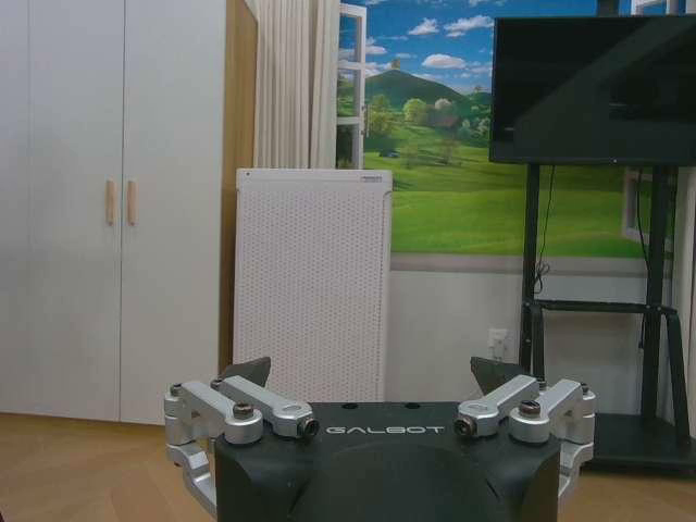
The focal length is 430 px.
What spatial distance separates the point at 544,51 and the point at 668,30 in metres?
0.46

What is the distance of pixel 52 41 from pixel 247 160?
834 mm

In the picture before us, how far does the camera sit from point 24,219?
1.67 metres

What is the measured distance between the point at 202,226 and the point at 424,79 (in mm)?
1199

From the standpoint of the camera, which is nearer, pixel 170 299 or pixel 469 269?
pixel 170 299

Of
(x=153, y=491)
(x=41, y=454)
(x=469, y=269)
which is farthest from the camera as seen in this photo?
(x=469, y=269)

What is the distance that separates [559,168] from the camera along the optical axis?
6.262 feet

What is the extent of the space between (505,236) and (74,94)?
1869 mm

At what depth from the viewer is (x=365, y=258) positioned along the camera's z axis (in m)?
1.50

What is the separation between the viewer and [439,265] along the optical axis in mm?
1998

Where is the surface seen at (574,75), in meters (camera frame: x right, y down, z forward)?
(0.880, -0.751, 1.651)

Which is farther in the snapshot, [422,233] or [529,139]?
[422,233]

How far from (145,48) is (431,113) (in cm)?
120.5

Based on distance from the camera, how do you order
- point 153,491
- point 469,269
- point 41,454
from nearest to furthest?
point 153,491
point 41,454
point 469,269

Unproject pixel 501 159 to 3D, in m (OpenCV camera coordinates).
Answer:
(0.604, -0.430, 1.681)

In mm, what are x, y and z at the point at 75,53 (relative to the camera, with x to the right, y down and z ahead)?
(-1038, -818, 1619)

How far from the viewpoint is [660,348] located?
1.87m

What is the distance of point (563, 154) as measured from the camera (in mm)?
1676

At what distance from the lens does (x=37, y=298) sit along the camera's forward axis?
1687 millimetres

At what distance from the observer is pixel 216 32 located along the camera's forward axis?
61.34 inches

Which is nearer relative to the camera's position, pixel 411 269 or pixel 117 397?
pixel 117 397

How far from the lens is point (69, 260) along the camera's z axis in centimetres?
166.3

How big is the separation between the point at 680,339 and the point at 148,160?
2158 mm
